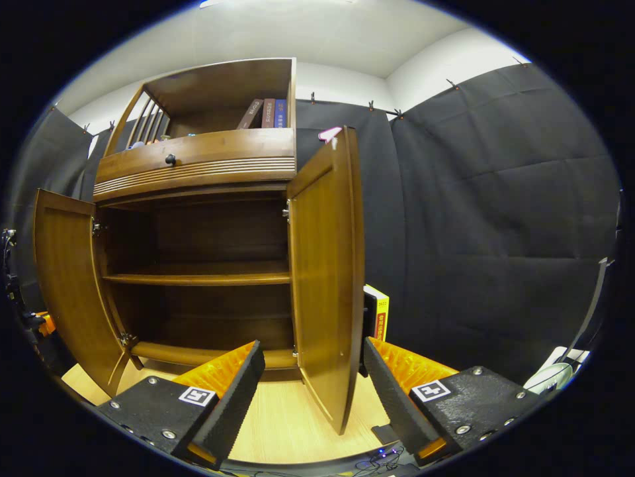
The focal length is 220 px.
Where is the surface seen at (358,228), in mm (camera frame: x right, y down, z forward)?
(35, -10, 181)

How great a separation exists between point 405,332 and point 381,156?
1252 millimetres

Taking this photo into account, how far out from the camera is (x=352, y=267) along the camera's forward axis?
0.601 ft

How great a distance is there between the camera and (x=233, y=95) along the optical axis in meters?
0.643

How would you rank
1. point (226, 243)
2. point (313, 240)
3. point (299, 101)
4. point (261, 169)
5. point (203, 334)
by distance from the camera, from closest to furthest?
point (313, 240) → point (261, 169) → point (203, 334) → point (226, 243) → point (299, 101)

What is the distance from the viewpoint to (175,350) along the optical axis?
47.7cm

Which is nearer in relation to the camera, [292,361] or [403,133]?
[292,361]

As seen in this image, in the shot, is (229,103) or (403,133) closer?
(229,103)

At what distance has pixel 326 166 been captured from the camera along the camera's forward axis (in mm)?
225

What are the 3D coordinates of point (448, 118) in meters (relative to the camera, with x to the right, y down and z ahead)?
(0.703, -0.731, 0.792)

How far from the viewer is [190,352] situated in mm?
487

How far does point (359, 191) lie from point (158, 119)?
104.3 centimetres

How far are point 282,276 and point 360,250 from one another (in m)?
0.331

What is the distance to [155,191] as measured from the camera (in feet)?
1.277

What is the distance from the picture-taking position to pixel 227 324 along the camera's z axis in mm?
743

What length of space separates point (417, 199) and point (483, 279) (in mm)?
627

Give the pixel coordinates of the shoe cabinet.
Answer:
[196,265]

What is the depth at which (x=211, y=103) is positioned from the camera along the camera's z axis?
663mm
